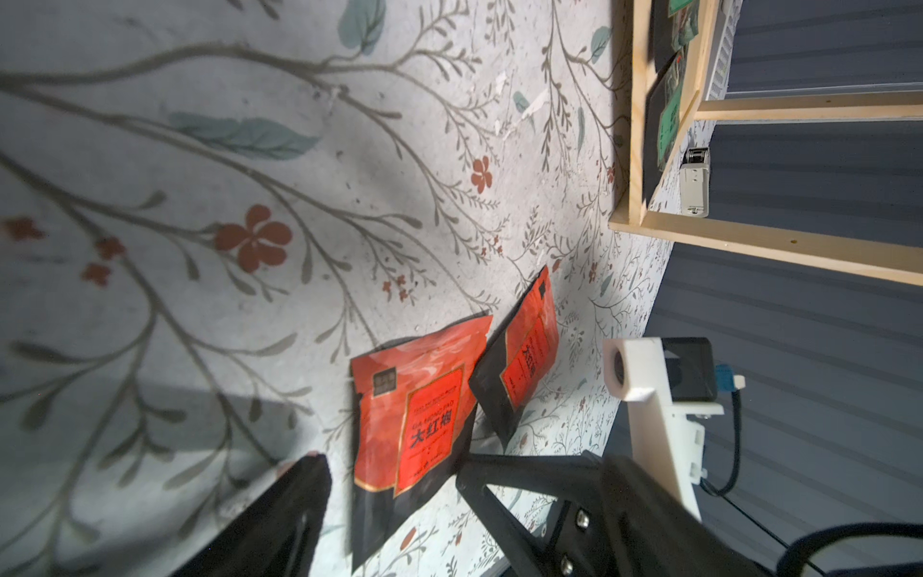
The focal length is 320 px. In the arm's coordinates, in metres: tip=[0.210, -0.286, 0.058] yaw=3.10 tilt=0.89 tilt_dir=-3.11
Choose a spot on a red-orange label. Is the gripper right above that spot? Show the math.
Red-orange label: pixel (428, 425)
Going straight down, the gripper lands at: (377, 407)
Error right in the image ≈ 0.024 m
Error up in the image ≈ -0.028 m
Image right, in the arm's axes = (cos(yaw), sin(yaw)) = (cos(3.10), sin(3.10)) = (-0.999, 0.042)
Image up, in the arm's axes = (-sin(yaw), cos(yaw)) = (-0.042, -0.999)
Move = error right × image right + error up × image up = 0.024 × (-0.999, 0.042) + (-0.028) × (-0.042, -0.999) = (-0.023, 0.029) m
New position = tip + move = (0.210, -0.286) + (-0.023, 0.029) = (0.187, -0.257) m
Distance to move = √((-0.023)² + 0.029²) = 0.037 m
Lined up (within 0.02 m)? 0.037 ≥ 0.02, so no
